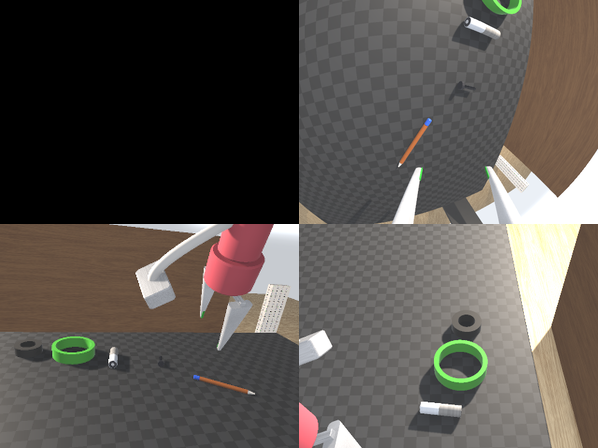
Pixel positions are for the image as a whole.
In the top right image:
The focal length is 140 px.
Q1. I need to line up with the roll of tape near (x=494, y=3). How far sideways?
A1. 2.6 in right, roughly.

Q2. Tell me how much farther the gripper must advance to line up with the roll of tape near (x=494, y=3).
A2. Still 3.6 in.

